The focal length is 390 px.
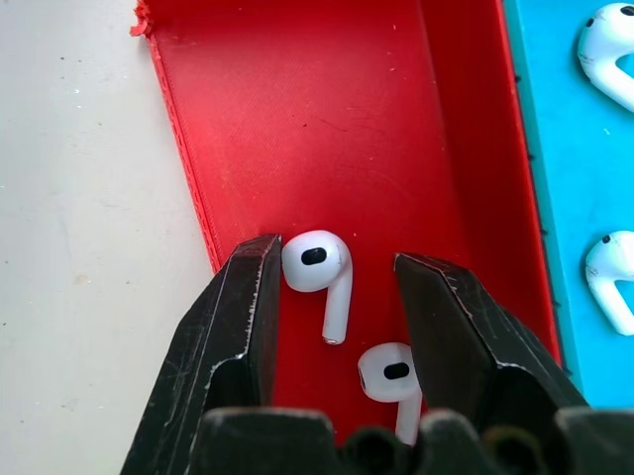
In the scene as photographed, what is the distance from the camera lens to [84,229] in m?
0.11

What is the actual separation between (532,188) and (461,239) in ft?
0.08

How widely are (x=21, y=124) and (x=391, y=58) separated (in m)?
0.10

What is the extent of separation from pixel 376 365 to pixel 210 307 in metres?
0.06

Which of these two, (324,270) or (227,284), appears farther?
(324,270)

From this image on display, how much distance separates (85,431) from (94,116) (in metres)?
0.09

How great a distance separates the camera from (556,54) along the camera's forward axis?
108 mm

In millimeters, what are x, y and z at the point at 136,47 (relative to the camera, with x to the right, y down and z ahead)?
(-47, -50, 102)

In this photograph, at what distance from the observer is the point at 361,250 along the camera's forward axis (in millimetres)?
109

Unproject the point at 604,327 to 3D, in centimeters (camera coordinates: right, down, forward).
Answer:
(8.7, 2.7, 11.5)

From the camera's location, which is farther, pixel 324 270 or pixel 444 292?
pixel 324 270

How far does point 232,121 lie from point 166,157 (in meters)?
0.02

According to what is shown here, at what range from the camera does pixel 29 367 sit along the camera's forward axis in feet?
0.35

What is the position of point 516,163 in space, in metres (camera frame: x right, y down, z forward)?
(0.048, -0.017, 0.092)

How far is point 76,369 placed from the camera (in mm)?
108

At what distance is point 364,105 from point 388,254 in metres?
0.04

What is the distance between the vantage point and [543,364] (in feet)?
0.20

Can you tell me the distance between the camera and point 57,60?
4.04 inches

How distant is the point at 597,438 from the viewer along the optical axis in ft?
0.17

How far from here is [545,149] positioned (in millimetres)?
109

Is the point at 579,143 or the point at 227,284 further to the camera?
the point at 579,143
